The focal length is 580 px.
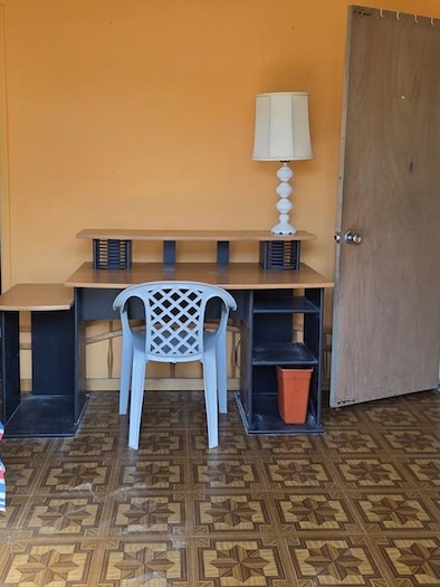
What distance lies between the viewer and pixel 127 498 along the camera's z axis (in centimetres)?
240

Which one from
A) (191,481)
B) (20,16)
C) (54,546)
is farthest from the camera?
(20,16)

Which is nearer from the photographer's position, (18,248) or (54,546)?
(54,546)

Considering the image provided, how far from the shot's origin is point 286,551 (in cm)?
210

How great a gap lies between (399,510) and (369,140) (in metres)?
1.80

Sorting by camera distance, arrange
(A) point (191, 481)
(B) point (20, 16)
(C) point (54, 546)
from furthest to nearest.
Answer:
1. (B) point (20, 16)
2. (A) point (191, 481)
3. (C) point (54, 546)

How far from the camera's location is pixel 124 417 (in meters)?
3.16

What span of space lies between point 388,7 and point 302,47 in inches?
22.2

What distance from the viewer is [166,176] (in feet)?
11.0

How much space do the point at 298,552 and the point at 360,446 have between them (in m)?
0.92

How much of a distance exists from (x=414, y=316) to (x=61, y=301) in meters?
1.99

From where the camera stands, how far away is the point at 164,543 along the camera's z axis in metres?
2.12

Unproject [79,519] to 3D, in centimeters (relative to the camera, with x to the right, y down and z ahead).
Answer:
(-54, 85, 224)

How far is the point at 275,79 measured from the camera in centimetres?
331

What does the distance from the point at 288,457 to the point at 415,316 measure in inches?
47.4

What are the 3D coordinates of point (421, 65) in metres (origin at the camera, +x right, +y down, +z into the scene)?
(1.10, -1.24, 3.10)

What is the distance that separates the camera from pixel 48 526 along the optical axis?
2193mm

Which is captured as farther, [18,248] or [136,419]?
[18,248]

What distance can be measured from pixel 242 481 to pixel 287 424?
0.62 m

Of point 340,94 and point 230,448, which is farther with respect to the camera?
point 340,94

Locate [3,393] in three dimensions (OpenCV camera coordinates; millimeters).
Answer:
(-1133, 516, 3019)

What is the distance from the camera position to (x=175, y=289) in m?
2.69

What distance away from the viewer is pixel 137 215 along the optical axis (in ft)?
11.1
